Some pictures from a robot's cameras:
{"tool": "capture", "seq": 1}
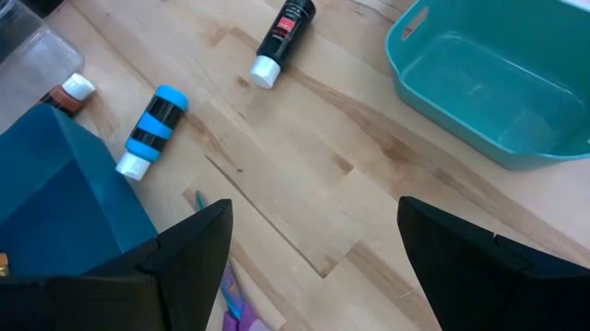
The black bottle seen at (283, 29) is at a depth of 0.295 m.
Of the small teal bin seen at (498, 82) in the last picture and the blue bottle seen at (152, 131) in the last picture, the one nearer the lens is the small teal bin.
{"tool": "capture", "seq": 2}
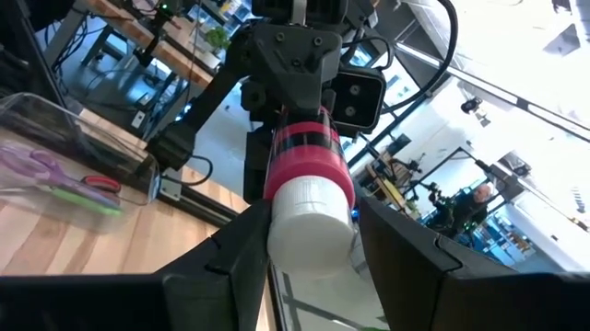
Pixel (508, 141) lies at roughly 3.991 m from the camera.
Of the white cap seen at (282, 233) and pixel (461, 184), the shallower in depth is the white cap seen at (282, 233).
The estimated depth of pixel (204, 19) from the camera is 1.805 m.
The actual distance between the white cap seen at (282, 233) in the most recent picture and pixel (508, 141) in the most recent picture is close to 4.866 m.
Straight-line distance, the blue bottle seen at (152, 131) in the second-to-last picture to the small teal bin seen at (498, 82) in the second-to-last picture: 0.322 m.
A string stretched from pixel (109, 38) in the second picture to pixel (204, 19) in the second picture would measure 1.172 m.
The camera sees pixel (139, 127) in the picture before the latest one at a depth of 0.298 m.
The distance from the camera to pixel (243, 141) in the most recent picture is 3.861 m.
